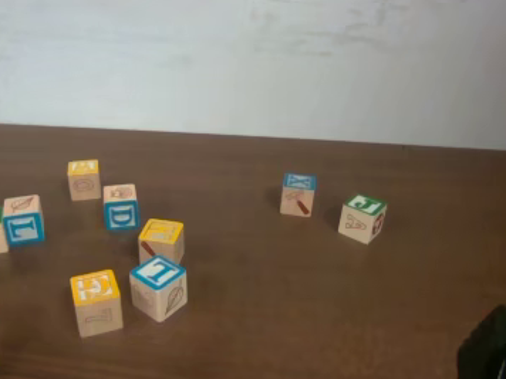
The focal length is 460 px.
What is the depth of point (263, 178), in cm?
53.0
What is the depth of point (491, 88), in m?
0.574
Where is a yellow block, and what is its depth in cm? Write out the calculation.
Pixel: (93, 287)
Edge pixels: (73, 292), (116, 283)
Size in pixels = √((116 − 73)² + (292 − 283)²) = 44 px
True size ≈ 2.9 cm
Depth = focal length × true size / size in pixels = 460 × 2.9 / 44 = 30.3 cm
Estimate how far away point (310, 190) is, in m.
0.450
